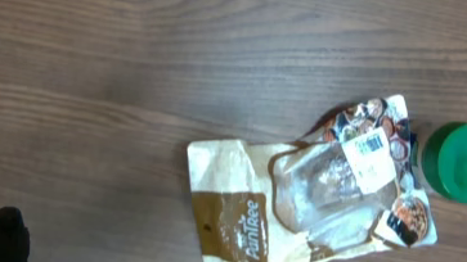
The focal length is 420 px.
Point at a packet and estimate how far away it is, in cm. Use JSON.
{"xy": [308, 202], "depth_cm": 38.3}
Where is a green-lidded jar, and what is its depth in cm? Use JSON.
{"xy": [466, 156], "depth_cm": 33.4}
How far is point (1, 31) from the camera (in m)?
0.38
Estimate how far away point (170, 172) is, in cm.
39.3
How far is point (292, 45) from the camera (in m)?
0.41
